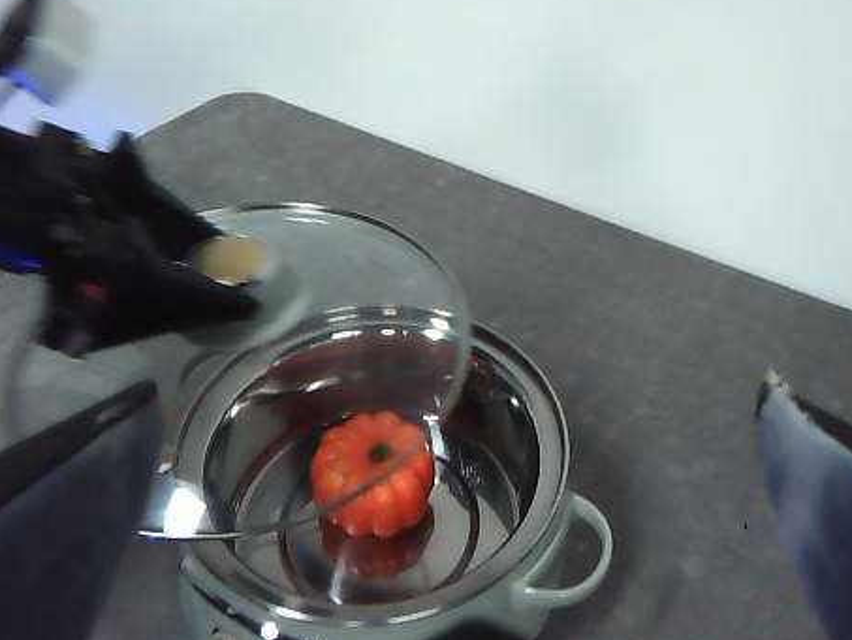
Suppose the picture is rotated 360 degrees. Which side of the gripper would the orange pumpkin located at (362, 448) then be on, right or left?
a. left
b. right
a.
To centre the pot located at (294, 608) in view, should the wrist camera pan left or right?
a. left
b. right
a.
